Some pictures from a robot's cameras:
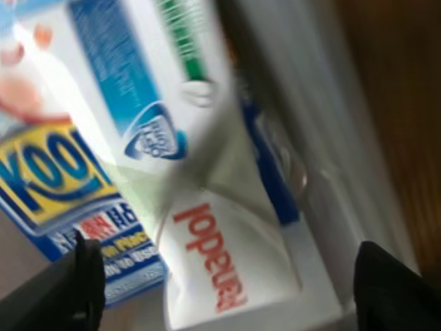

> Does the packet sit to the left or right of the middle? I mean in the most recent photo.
Left
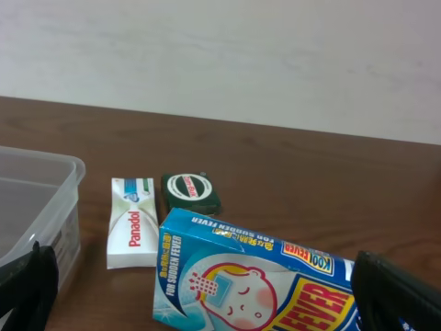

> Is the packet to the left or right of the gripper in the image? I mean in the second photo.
Left
